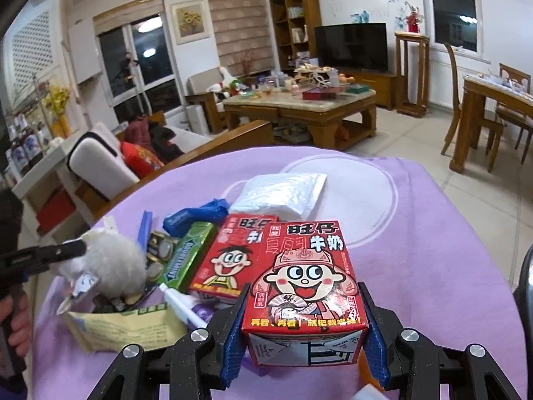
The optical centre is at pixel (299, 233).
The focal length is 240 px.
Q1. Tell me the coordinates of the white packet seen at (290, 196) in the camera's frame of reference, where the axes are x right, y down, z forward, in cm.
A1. -1.1, -4.0, 25.3

